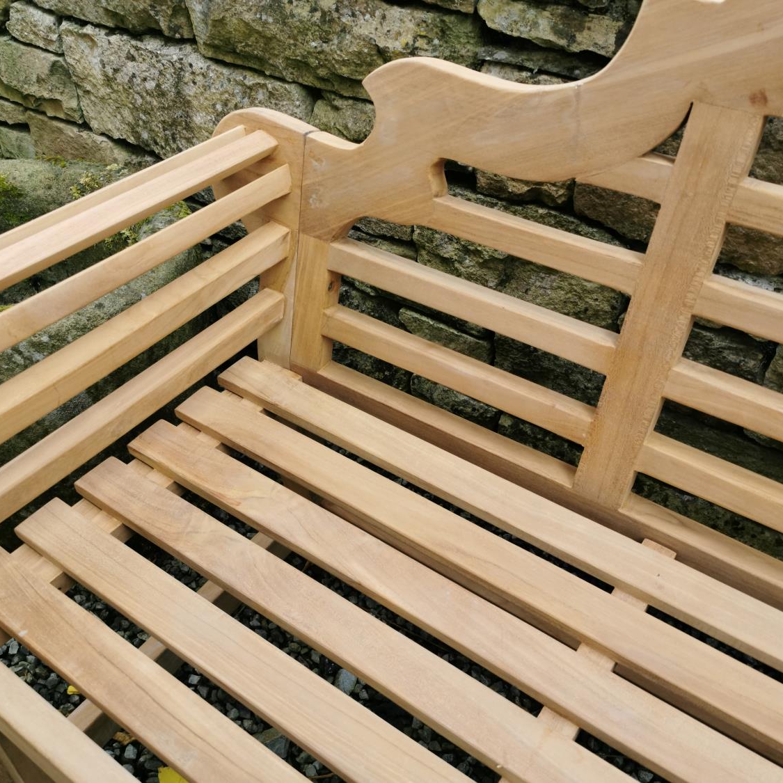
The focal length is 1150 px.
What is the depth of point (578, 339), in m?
1.169
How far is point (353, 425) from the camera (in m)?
1.286
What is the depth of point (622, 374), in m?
1.156
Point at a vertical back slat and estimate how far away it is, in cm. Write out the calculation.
Position in the image: (668, 294)
Edges: (596, 498), (731, 110)
Size in the image = √((731 − 596)² + (498 − 110)²) = 411 px
Physical size ≈ 39.4 cm
Depth = focal length × physical size ÷ size in the image = 1150 × 39.4 ÷ 411 = 110.2 cm
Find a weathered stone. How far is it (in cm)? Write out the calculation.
Position in the image: (164, 89)
Edges: (70, 68), (310, 114)
Size in the image = √((310 − 70)² + (114 − 68)²) = 244 px
Physical size ≈ 33.4 cm
Depth = focal length × physical size ÷ size in the image = 1150 × 33.4 ÷ 244 = 157.4 cm
